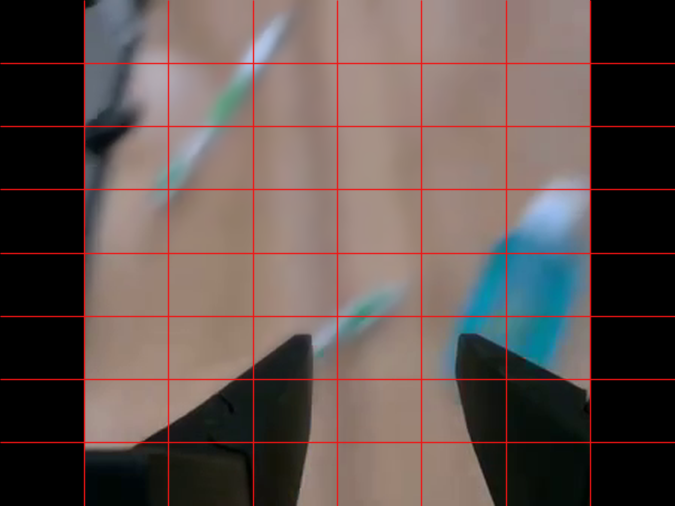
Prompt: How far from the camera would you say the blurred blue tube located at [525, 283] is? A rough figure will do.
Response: I'd say 197 mm.

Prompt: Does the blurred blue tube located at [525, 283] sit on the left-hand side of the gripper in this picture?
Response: Nope

